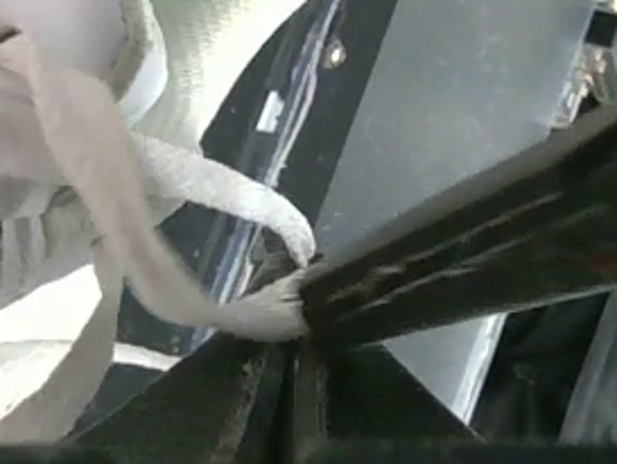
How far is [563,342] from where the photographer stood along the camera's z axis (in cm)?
102.7

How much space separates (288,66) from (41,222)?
10.66 inches

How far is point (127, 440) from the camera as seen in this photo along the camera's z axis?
3.21 inches

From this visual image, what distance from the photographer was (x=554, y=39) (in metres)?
0.73

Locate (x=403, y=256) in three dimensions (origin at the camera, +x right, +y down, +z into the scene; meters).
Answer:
(0.009, 0.002, 0.094)

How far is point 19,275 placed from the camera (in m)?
0.13

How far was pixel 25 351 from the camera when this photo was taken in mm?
294

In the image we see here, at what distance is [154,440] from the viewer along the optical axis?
8.1 centimetres

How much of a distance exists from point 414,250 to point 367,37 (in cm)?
35.2

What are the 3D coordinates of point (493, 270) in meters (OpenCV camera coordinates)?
(0.016, 0.003, 0.084)

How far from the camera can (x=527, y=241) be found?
0.264 ft

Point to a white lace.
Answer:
[127,204]

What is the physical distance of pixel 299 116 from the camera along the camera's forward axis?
0.40 metres

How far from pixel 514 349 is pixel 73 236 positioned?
0.96 metres
